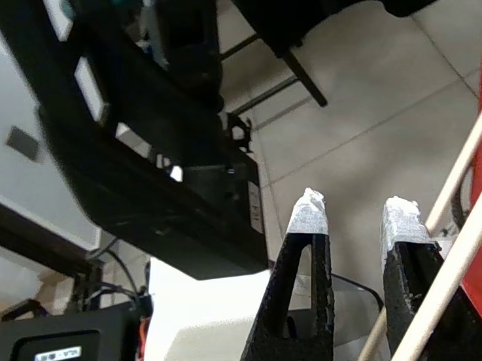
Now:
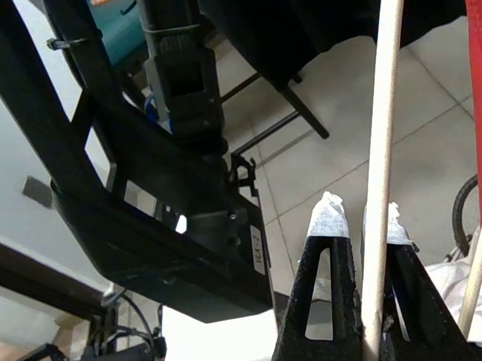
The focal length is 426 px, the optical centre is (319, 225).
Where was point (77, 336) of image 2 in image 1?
[60, 293]
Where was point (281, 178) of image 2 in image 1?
[275, 144]
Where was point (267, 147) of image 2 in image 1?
[263, 112]
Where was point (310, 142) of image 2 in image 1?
[308, 109]
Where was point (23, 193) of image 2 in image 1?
[7, 144]
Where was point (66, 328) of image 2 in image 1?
[49, 284]
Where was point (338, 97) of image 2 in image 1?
[339, 64]
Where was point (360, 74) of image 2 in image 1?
[362, 41]
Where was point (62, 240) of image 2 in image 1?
[47, 195]
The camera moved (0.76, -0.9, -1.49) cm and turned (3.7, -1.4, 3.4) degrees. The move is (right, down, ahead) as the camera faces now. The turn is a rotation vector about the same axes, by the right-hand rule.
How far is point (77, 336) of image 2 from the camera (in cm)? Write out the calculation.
In image 1: (60, 293)
Lens distortion: small
With the camera's turn undone = (60, 293) rotated by (-3.7, 1.4, -3.4) degrees = (76, 335)
Shift in x = 76 - 77 = -1 px, too small to triangulate
Depth by eye ≈ 139.9 cm
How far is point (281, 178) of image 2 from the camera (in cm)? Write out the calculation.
In image 1: (275, 144)
Lens distortion: small
With the camera's turn undone = (275, 144) rotated by (-3.7, 1.4, -3.4) degrees = (282, 175)
Shift in y = 175 - 178 = -3 px, too small to triangulate
Depth by eye ≈ 146.3 cm
